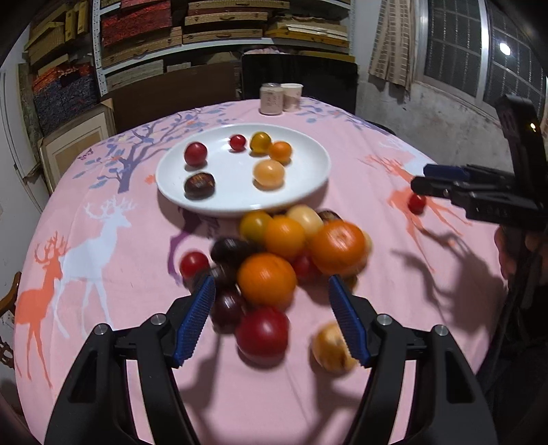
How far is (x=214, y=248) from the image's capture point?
170 millimetres

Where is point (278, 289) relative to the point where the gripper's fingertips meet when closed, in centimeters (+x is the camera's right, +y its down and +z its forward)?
(0.5, 1.2, 2.0)

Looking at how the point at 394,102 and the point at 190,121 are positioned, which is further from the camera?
the point at 394,102

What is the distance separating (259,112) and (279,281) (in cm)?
54.9

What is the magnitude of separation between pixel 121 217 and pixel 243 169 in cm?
19.7

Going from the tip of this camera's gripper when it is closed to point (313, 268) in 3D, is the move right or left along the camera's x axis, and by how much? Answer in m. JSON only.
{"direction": "right", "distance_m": 0.037}

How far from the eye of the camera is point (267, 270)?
0.506ft

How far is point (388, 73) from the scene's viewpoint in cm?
106.5

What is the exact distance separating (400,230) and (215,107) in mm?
627

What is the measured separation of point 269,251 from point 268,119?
45.3 cm

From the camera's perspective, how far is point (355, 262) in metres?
0.150

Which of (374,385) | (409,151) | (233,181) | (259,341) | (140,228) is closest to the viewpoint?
(374,385)

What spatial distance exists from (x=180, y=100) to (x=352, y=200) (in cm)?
130.6

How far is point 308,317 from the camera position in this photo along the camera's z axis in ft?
0.542

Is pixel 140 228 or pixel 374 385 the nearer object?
pixel 374 385

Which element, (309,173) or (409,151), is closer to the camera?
(309,173)

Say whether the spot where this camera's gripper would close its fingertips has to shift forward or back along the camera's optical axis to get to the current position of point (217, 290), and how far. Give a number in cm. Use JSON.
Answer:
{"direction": "forward", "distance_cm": 2.4}

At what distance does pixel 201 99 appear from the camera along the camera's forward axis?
3.715ft

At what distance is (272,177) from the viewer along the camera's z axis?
0.867 ft

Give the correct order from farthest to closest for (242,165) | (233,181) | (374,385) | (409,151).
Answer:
1. (409,151)
2. (242,165)
3. (233,181)
4. (374,385)

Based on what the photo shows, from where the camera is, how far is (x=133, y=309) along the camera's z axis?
15.7 cm

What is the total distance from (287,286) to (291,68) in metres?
1.503

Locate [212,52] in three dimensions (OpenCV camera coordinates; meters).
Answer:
(-0.396, -1.164, 1.017)

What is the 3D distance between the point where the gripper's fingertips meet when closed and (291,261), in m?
0.051

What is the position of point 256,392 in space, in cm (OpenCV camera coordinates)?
(-1.1, 12.3, 12.0)

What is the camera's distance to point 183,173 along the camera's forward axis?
301 millimetres

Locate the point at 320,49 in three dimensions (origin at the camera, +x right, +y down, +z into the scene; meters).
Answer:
(0.386, -1.392, 1.196)
